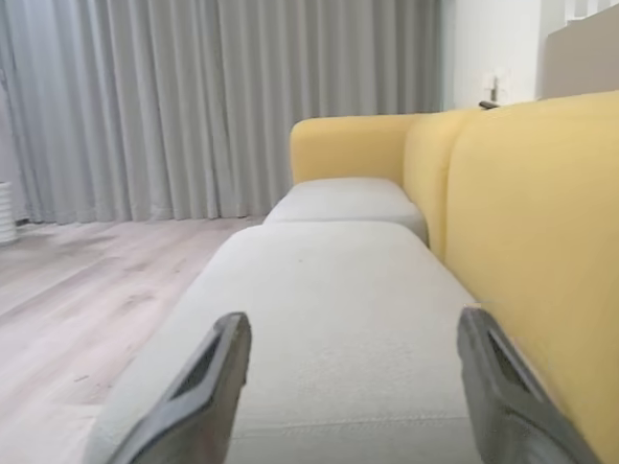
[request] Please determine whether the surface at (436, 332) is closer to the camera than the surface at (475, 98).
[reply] yes
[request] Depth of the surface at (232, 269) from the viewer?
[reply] 1.06 m
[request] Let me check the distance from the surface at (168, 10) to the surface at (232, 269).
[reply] 2.94 m
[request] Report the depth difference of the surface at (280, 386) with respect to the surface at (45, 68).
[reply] -3.04 m
